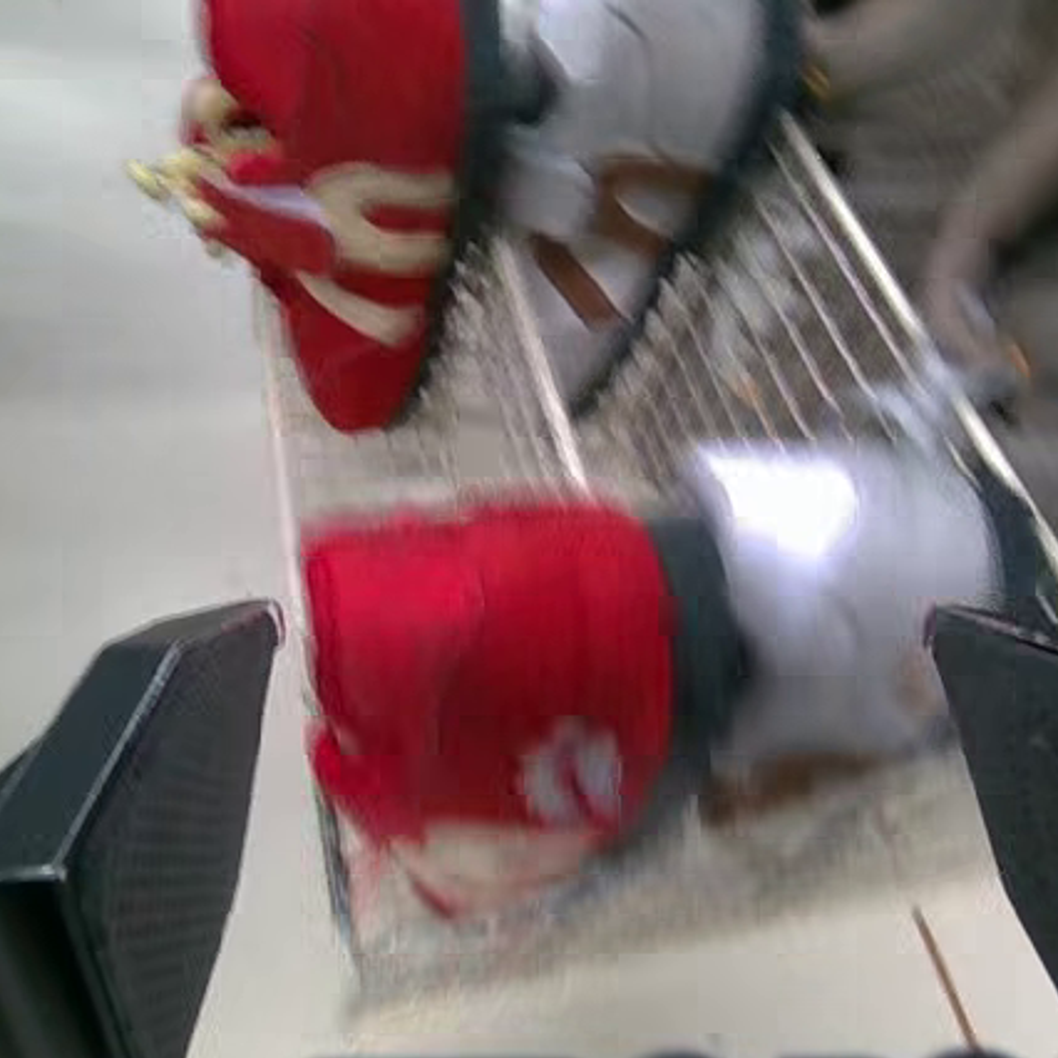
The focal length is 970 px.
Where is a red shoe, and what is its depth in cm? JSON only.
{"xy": [492, 644], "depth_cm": 15.2}
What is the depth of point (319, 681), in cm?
15.0
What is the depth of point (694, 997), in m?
0.27
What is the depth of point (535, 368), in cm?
24.8
